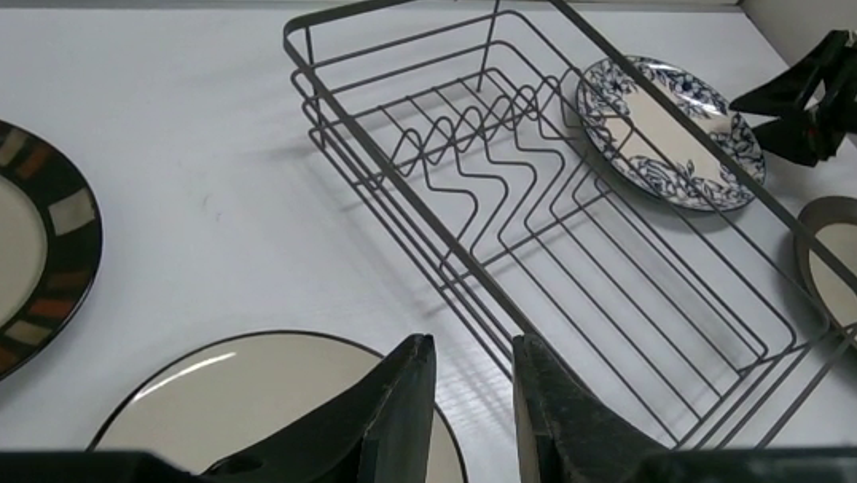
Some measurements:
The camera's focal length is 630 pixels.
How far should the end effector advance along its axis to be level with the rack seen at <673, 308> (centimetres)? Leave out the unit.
23
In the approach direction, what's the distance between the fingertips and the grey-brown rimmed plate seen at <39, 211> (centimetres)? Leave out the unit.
20
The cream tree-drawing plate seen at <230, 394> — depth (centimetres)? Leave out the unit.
38
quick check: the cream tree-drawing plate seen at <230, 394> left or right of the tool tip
left
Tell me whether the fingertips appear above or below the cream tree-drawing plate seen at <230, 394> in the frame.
above
